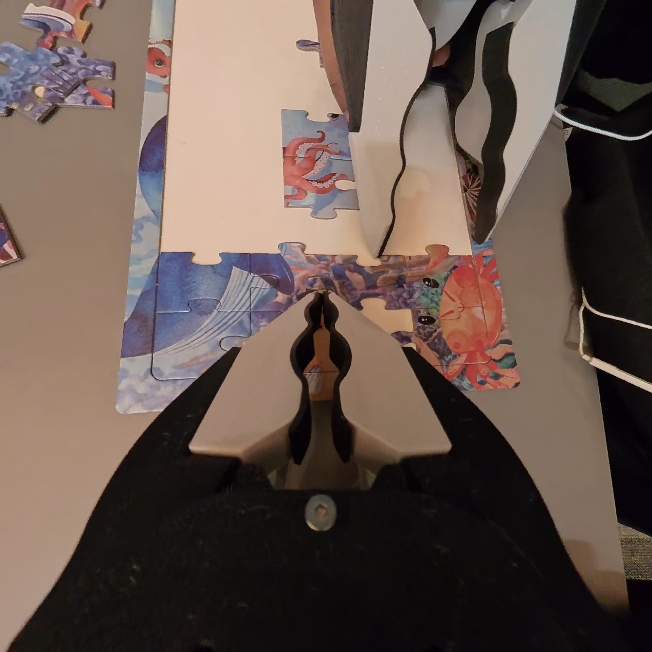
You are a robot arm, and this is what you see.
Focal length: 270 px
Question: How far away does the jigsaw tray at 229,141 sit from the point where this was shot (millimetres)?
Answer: ~168 mm

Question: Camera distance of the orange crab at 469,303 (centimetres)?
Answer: ~17.1 cm

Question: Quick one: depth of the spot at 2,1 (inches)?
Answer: ~6.4 in

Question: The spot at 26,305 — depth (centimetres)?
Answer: ~13.3 cm

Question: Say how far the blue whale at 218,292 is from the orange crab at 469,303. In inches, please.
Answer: ~5.9 in

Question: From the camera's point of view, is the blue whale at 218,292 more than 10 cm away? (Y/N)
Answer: Y

